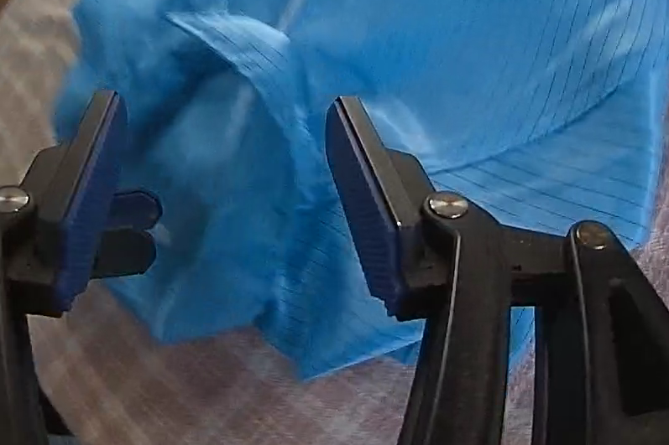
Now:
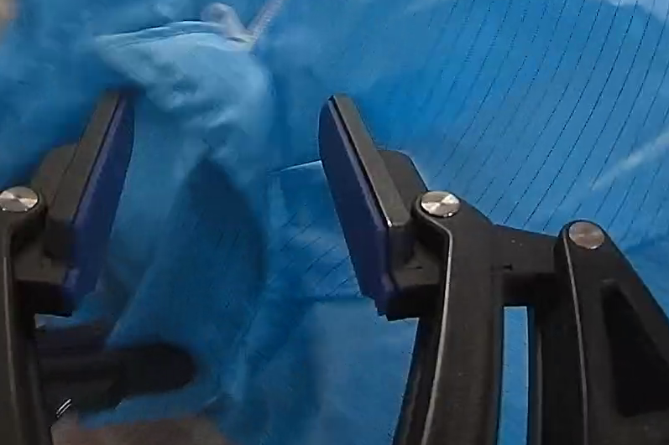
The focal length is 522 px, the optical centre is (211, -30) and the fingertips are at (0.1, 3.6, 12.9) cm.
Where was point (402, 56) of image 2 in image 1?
[383, 28]
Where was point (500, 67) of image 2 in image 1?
[451, 23]
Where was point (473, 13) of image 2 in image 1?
out of view
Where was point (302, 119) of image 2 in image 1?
[317, 83]
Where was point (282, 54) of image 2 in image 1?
[298, 43]
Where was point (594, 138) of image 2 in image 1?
[519, 57]
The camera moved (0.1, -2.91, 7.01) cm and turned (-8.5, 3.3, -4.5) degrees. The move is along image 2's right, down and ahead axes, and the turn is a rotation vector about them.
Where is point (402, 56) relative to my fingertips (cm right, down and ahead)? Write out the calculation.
Match in image 1: (383, 28)
Lens distortion: small
Corrected for the turn = (383, 28) rotated by (8.5, -3.3, 4.5) degrees = (347, -38)
Parallax in y = -38 − 56 = -94 px
Pixels from centre = -38 − (-30) = -8 px
Depth = (focal length × move down − pixels from centre × move ahead) / parallax = (522 × (-2.91) − (-8) × 7.01) / (-94) = (-1519.02 − (-56.08)) / (-94) = -1462.94 / (-94) = 15.6 cm
Right of the camera ≈ 6.0 cm
Down from the camera ≈ 2.7 cm
From the fingertips = (right, down, depth) − fingertips = (6.0, 2.7, 15.6) − (0.1, 3.6, 12.9) = (5.9, -0.9, 2.7) cm
Between the fingers? no
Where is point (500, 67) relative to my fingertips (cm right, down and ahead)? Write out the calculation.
Match in image 1: (451, 23)
Lens distortion: significant, but it mostly cancels in the depth
Corrected for the turn = (451, 23) rotated by (8.5, -3.3, 4.5) degrees = (412, -38)
Parallax in y = -38 − 67 = -105 px
Pixels from centre = -38 − (-30) = -8 px
Depth = (focal length × move down − pixels from centre × move ahead) / parallax = (522 × (-2.91) − (-8) × 7.01) / (-105) = (-1519.02 − (-56.08)) / (-105) = -1462.94 / (-105) = 13.9 cm
Right of the camera ≈ 8.8 cm
Down from the camera ≈ 3.0 cm
From the fingertips = (right, down, depth) − fingertips = (8.8, 3.0, 13.9) − (0.1, 3.6, 12.9) = (8.7, -0.6, 1.0) cm
Between the fingers? no
